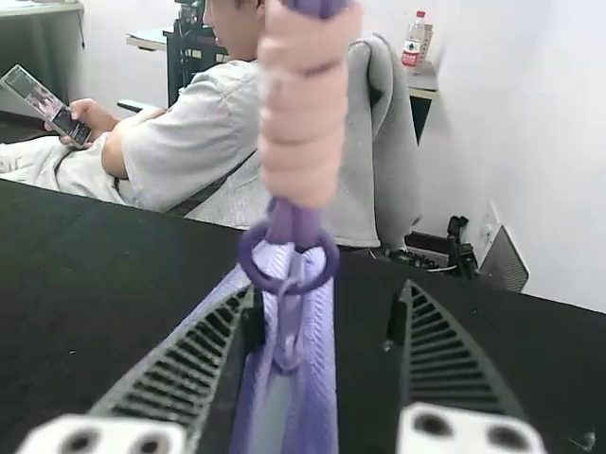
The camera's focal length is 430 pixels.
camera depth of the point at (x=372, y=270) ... 44.6 centimeters
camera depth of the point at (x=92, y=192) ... 75.4 centimeters
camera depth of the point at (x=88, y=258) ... 41.7 centimeters
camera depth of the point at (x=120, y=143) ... 70.3 centimeters
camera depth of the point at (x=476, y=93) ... 139.8 centimeters
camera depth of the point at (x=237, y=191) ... 61.7 centimeters
